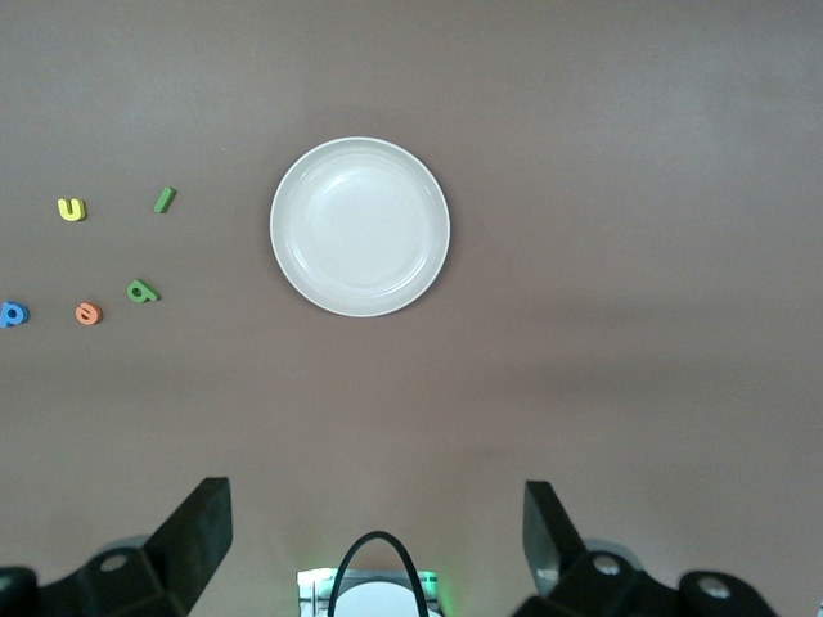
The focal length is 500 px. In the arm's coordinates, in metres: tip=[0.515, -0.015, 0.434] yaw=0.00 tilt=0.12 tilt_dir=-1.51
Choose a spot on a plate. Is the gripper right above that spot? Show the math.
Plate: pixel (361, 228)
Going straight down, the gripper lands at: (398, 275)
Error right in the image ~ -0.041 m
Error up in the image ~ 0.056 m
Image right, in the arm's axes = (cos(yaw), sin(yaw)) = (cos(0.00), sin(0.00)) = (1.000, 0.000)
Image up, in the arm's axes = (-sin(yaw), cos(yaw)) = (0.000, 1.000)
Move = error right * image right + error up * image up = -0.041 * (1.000, 0.000) + 0.056 * (0.000, 1.000) = (-0.041, 0.056) m
New position = tip + move = (0.515, -0.015) + (-0.041, 0.056) = (0.474, 0.041) m
Length of the move = sqrt((-0.041)**2 + 0.056**2) = 0.069 m
Lined up (within 0.02 m)? 0.069 >= 0.02, so no
